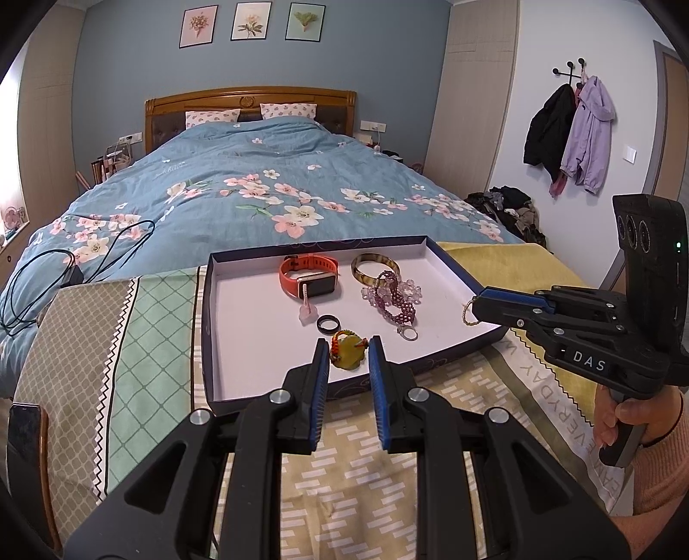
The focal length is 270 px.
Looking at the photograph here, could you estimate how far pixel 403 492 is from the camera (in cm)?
13.4

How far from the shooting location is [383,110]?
2.11 meters

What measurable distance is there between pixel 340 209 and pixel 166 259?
0.46 m

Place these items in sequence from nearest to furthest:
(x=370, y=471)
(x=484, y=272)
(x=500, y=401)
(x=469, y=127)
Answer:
(x=370, y=471)
(x=500, y=401)
(x=484, y=272)
(x=469, y=127)

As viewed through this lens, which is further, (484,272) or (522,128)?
(522,128)

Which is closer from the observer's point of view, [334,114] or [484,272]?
[484,272]

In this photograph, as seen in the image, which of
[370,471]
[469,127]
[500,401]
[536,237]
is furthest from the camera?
[469,127]

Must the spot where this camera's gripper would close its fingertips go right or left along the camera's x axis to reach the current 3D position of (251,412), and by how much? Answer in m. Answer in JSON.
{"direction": "left", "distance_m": 0.029}

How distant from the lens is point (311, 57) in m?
1.64

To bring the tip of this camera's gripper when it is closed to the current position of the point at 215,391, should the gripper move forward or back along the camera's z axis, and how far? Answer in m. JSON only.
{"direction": "forward", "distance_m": 0.039}

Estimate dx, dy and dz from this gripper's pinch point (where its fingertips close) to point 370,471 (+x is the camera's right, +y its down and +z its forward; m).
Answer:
(0.016, 0.099, 0.016)

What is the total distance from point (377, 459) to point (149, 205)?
902mm

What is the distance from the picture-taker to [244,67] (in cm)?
152.2

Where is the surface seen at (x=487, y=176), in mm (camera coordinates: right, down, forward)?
(1125, -813, 1812)

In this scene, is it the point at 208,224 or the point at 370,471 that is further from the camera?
the point at 208,224

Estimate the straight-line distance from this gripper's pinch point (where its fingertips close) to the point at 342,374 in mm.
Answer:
94

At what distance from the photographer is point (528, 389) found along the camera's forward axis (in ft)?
0.68

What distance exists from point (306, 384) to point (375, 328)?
0.18 meters

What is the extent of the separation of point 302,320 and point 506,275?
338 millimetres

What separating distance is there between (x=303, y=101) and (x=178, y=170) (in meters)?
1.46

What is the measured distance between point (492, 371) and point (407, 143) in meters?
2.63

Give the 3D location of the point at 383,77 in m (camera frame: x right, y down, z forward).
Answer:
(0.328, -1.820, 1.899)

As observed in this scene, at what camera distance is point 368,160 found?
1.31 m

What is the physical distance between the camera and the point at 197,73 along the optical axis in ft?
4.61

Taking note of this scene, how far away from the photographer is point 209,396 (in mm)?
146

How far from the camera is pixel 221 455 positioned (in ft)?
0.21

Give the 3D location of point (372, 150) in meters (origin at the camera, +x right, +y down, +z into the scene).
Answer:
(0.155, -0.781, 1.492)
